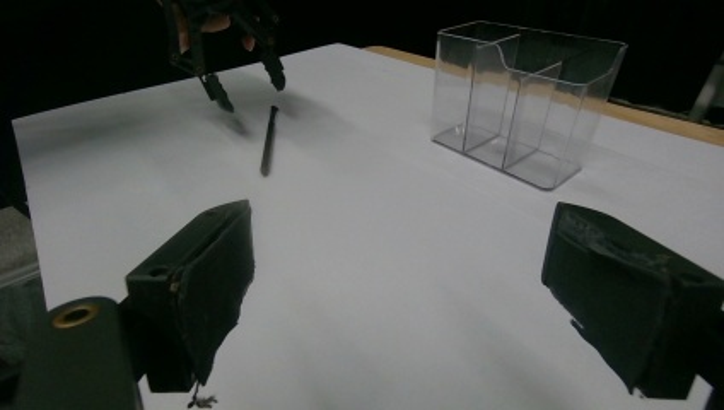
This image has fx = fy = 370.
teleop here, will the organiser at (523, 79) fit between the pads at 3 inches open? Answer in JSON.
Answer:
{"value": false}
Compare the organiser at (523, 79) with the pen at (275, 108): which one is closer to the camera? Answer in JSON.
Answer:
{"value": "organiser"}
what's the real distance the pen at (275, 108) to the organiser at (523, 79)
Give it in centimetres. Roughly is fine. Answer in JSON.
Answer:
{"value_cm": 28}
